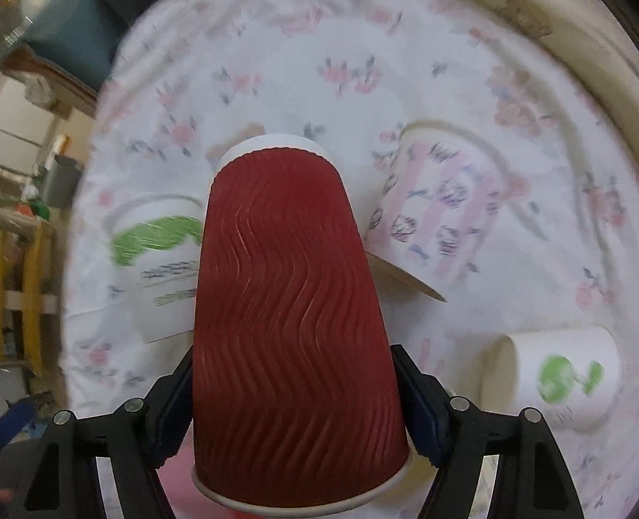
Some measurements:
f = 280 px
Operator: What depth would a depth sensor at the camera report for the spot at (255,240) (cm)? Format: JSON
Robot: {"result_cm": 8.3}
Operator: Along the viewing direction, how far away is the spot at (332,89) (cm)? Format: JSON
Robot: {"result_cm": 19.6}
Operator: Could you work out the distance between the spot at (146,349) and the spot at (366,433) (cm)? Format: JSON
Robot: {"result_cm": 20.4}
